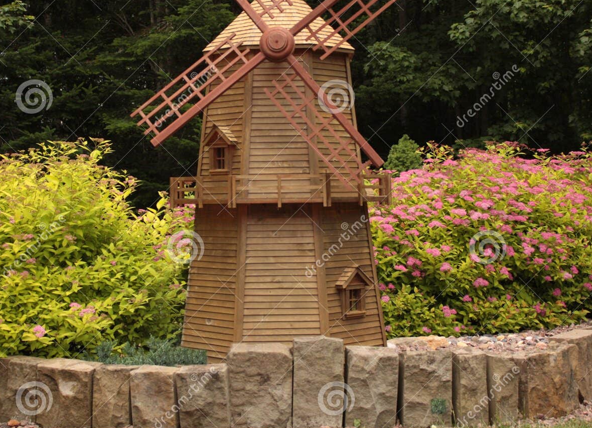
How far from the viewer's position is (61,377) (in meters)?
7.26

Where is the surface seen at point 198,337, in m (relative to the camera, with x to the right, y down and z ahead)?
(-1.15, 1.46, 9.06)

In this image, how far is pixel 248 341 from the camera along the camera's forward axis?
8555mm

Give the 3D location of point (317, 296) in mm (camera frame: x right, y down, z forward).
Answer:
(236, 925, 8610)

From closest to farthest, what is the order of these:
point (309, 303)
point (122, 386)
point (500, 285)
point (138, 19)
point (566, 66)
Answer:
point (122, 386)
point (309, 303)
point (500, 285)
point (566, 66)
point (138, 19)

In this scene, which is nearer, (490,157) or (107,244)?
(107,244)

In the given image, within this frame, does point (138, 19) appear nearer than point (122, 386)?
No

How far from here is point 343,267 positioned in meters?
8.92

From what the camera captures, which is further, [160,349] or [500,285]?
[500,285]

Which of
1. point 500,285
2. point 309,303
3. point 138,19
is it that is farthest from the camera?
point 138,19

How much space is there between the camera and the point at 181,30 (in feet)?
58.7

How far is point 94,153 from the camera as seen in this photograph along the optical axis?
9752 millimetres

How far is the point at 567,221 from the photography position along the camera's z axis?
11.6 metres

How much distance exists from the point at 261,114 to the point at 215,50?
0.99 m

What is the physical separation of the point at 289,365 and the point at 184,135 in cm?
1243

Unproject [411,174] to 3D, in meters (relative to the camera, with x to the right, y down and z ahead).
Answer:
(1.88, -0.65, 12.62)

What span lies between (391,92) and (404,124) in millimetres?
1431

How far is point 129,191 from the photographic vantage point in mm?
9830

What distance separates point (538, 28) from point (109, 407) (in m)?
15.8

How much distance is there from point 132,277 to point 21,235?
1.49m

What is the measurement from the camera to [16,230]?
839 cm

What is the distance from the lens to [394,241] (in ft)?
36.6

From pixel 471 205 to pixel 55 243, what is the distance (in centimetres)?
615
